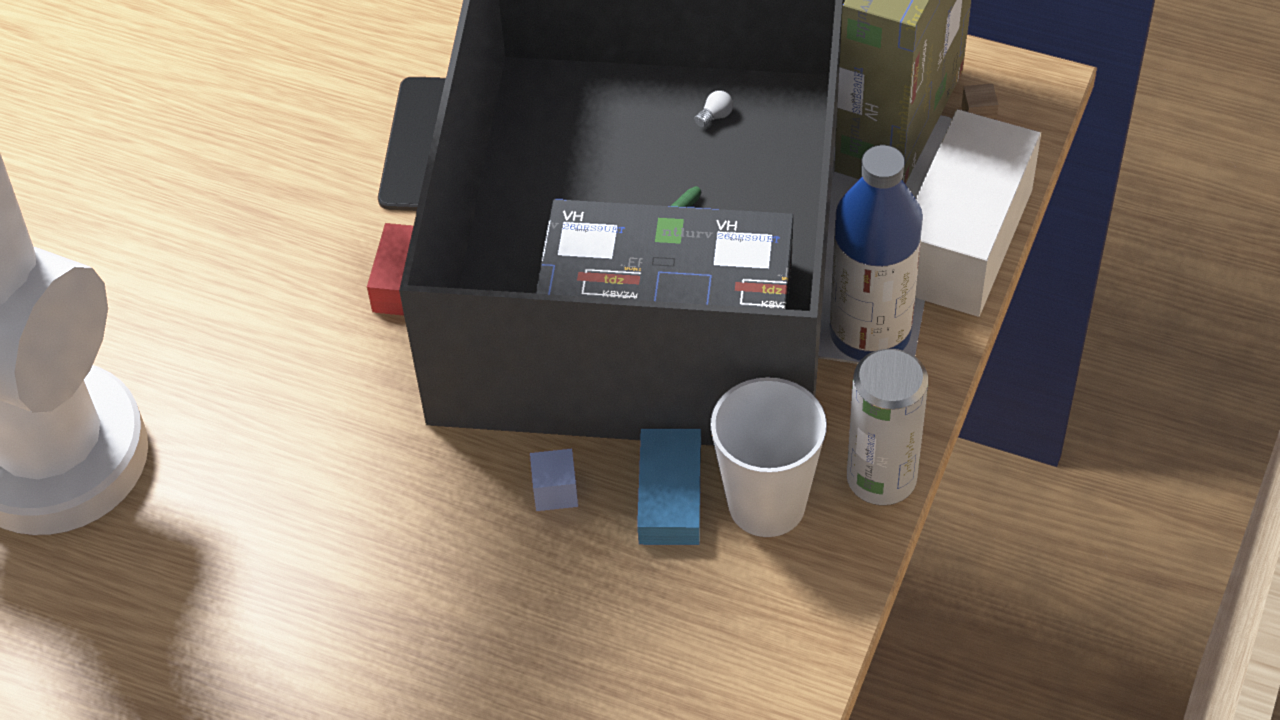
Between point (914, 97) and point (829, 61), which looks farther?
point (829, 61)

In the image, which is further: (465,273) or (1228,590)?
(1228,590)

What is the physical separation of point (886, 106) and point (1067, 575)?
3.614ft

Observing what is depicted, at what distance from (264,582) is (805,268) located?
19.79 inches

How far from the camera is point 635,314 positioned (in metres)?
1.60

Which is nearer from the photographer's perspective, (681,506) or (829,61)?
(681,506)

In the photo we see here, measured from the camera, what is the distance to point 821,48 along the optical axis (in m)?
1.92

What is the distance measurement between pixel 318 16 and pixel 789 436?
0.65 m

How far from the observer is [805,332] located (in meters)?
1.59

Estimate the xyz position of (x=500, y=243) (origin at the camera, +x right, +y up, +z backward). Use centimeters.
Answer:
(-11.5, 9.6, -184.7)

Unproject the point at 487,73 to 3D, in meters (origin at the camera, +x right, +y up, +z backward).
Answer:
(-0.129, 0.241, -1.887)

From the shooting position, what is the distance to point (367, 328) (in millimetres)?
1803

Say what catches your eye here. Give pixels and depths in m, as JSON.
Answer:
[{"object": "bottle", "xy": [875, 258], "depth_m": 1.658}, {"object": "can", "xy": [886, 426], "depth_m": 1.597}]

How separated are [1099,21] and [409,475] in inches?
35.91

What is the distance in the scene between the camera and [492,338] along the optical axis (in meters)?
1.64

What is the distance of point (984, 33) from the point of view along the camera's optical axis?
2.29 metres

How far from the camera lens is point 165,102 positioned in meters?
1.96

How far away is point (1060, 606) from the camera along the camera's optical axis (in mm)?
2709
